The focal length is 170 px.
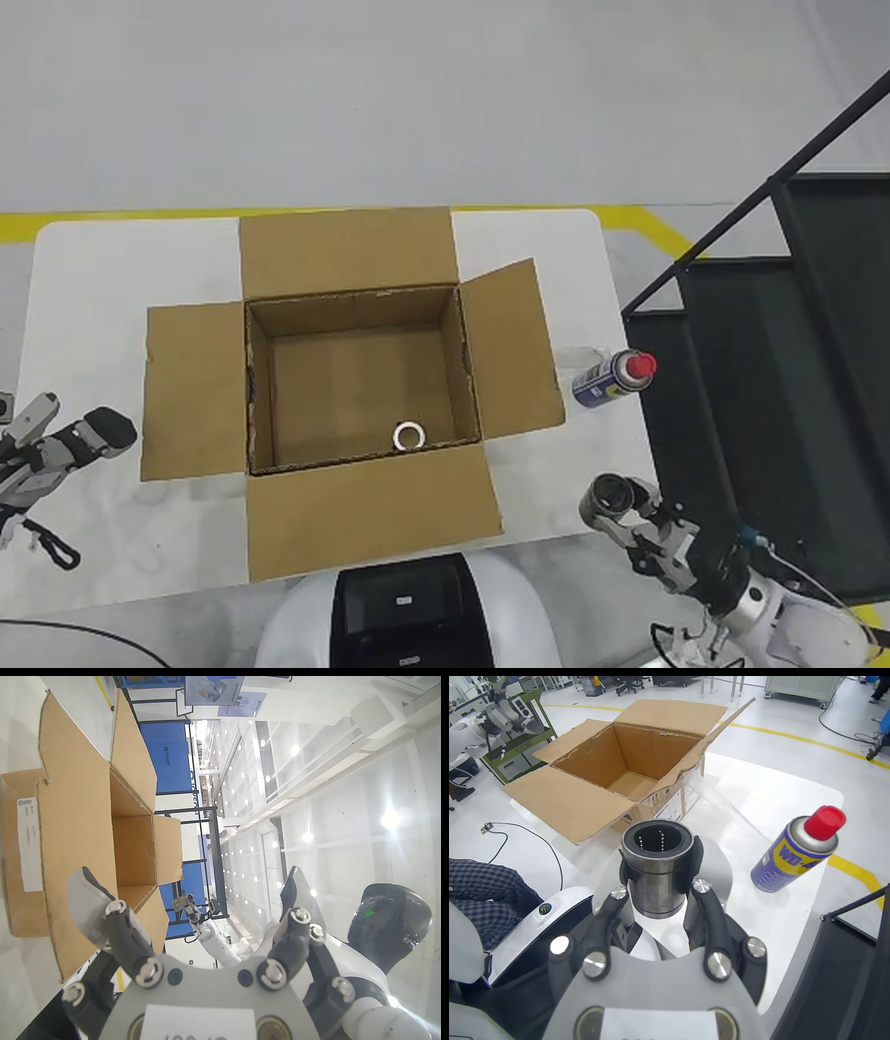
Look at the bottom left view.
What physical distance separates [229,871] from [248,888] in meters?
1.071

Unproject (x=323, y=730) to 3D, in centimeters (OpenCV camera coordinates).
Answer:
(256.6, -293.4, 349.6)

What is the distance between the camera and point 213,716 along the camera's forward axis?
284.2 cm

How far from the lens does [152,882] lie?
1.705ft

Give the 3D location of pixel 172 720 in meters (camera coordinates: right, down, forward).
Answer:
(-0.737, -2.730, 3.068)

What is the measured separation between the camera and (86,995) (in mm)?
60

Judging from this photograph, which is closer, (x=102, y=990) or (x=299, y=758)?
(x=102, y=990)

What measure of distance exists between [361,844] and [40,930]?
15.332 ft

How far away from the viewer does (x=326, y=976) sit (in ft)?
0.214

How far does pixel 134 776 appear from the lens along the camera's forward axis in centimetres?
31.1

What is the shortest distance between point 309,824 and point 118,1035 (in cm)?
504.4

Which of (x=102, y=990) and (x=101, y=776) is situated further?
(x=101, y=776)

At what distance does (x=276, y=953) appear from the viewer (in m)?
0.066

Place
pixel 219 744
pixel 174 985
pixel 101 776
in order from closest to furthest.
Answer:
1. pixel 174 985
2. pixel 101 776
3. pixel 219 744

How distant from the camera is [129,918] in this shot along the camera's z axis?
79 mm

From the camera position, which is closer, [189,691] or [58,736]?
[58,736]

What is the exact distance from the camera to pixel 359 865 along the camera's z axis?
3.382m

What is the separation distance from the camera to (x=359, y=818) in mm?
3359

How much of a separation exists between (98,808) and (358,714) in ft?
14.465

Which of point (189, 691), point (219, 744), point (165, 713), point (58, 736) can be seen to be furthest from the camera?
point (219, 744)

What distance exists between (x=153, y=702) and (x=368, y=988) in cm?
410.3

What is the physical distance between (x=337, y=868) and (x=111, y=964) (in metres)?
4.773

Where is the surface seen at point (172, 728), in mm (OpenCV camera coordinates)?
(-746, -2588, 3127)
